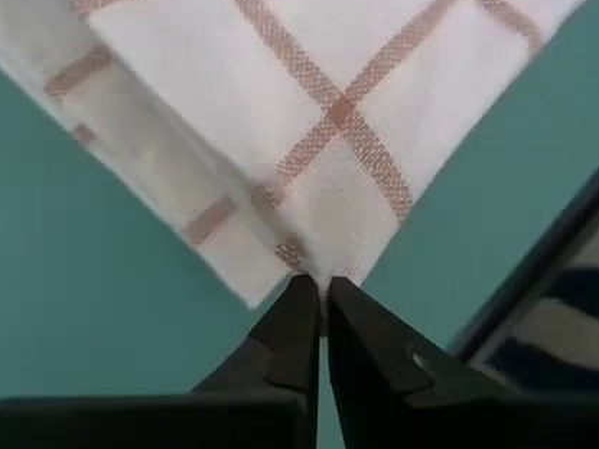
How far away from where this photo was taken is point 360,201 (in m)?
0.13

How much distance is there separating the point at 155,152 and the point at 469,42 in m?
0.10

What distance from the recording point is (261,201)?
122mm

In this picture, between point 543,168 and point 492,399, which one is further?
point 543,168

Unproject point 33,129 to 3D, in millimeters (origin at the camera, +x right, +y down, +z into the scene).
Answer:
(-82, -29, 139)

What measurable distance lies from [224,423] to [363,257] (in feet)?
0.30

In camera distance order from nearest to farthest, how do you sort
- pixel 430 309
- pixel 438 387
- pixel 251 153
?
pixel 438 387 → pixel 251 153 → pixel 430 309

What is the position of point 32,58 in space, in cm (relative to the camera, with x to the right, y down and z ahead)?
(-7.4, -4.6, 12.5)

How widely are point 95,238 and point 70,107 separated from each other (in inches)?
1.72

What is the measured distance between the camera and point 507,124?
0.18m

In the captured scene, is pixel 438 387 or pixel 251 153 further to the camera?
pixel 251 153

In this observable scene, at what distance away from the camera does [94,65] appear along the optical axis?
12.8 cm

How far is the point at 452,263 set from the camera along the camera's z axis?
189 mm

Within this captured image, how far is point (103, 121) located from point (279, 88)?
52 mm

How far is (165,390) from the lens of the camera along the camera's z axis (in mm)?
166

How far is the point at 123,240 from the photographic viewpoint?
0.15m

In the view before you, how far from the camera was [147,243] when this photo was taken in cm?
15.6

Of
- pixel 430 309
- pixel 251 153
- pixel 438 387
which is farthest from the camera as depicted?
pixel 430 309

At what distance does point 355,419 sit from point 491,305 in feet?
0.45

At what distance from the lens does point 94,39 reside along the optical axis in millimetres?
126

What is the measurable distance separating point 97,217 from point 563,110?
180 mm

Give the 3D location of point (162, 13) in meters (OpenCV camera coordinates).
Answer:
(-0.036, -0.055, 0.119)

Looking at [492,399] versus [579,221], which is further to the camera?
[579,221]
